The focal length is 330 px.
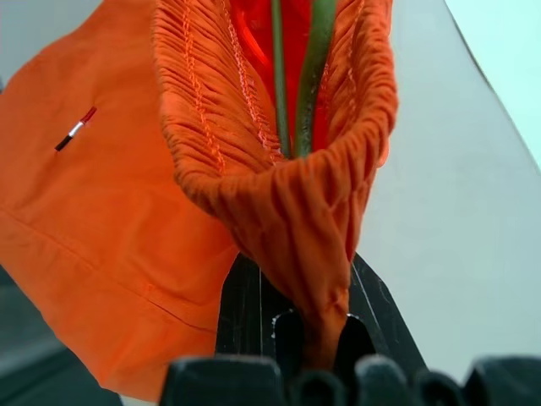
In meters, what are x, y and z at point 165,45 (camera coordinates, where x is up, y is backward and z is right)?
(0.041, -0.086, -0.026)

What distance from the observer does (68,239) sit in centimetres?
20.5

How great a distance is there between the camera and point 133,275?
191 millimetres

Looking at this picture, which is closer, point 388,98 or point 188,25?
point 388,98

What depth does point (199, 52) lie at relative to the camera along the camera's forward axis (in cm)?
9.3

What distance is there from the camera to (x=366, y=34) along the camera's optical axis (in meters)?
0.070

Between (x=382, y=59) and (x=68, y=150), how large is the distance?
0.217 metres

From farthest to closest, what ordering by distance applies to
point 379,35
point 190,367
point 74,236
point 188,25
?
point 74,236
point 188,25
point 379,35
point 190,367

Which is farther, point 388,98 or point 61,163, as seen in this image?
point 61,163

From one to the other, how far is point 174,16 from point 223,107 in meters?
0.029

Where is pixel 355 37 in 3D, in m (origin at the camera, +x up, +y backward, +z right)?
(0.036, -0.073, 0.019)

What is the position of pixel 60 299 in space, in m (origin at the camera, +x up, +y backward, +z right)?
(-0.059, -0.200, -0.125)

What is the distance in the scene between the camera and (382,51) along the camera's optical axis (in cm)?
6.6

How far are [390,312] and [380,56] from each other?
50mm

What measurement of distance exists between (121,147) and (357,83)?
18.3cm

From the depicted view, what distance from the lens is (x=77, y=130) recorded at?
221mm

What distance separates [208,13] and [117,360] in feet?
0.583

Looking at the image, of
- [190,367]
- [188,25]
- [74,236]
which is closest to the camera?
[190,367]

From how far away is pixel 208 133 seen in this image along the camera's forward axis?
0.078 m

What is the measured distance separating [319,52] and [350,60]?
0.013 m

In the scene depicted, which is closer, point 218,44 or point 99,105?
point 218,44

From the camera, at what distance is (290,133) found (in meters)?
0.103

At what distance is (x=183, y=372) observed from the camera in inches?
1.86
